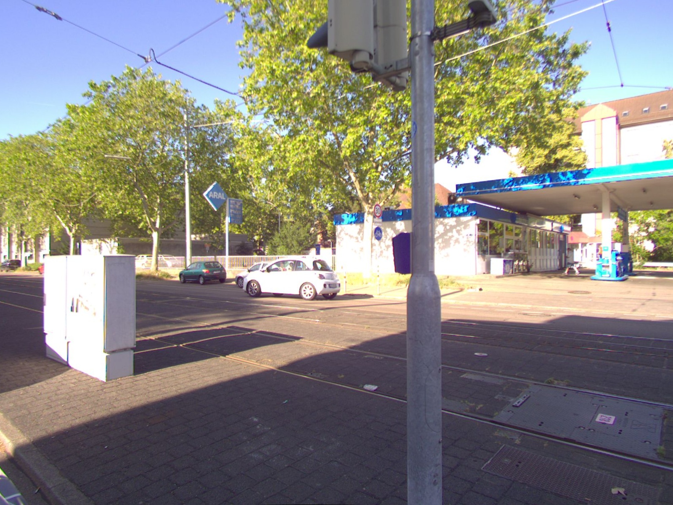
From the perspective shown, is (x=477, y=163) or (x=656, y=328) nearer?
(x=656, y=328)

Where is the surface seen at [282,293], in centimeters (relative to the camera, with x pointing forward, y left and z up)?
(1449, 189, -140)

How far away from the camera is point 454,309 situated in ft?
40.7

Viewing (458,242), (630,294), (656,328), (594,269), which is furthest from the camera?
(594,269)

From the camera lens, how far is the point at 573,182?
20235 millimetres

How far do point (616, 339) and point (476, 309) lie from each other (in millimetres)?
5443

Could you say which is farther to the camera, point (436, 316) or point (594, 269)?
point (594, 269)

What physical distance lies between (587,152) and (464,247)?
3833cm

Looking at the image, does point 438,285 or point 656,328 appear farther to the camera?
point 438,285

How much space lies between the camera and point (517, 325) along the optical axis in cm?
868

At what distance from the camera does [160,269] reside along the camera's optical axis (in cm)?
3606

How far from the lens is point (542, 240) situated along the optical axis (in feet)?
115

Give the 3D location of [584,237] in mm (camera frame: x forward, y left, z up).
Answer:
(49566, -28056, 1646)

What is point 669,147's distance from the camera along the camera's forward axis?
46.8 meters

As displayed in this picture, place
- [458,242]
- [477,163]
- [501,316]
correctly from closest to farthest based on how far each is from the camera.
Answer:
[501,316] → [477,163] → [458,242]

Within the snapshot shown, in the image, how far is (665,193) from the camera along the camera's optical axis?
945 inches

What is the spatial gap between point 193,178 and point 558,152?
41.9 m

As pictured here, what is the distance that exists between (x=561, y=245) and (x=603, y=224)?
478 inches

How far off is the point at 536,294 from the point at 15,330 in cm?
1624

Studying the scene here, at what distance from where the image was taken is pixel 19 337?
7.19 m

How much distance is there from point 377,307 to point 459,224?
42.8 ft

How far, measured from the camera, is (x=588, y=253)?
49722 mm

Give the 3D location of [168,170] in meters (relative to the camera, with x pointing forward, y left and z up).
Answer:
(31.82, 13.07, 6.17)
